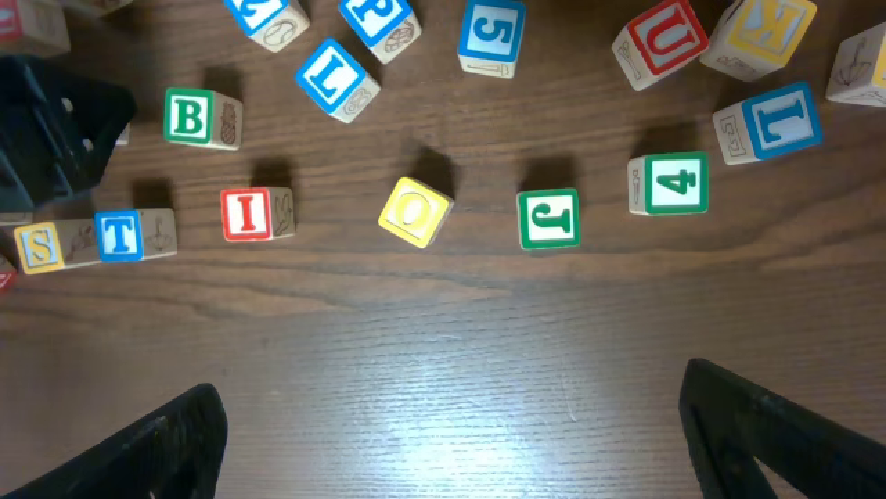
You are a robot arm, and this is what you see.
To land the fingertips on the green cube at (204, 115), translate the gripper 13.3 cm to the left, 3.4 cm up and 18.6 cm forward.
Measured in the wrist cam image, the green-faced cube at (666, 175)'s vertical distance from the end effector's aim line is 1.1 cm up.
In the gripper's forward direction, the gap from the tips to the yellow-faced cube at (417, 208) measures 15.5 cm.
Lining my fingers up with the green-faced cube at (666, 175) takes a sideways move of 11.2 cm to the right.
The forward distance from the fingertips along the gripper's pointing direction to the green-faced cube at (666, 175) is 14.6 cm.
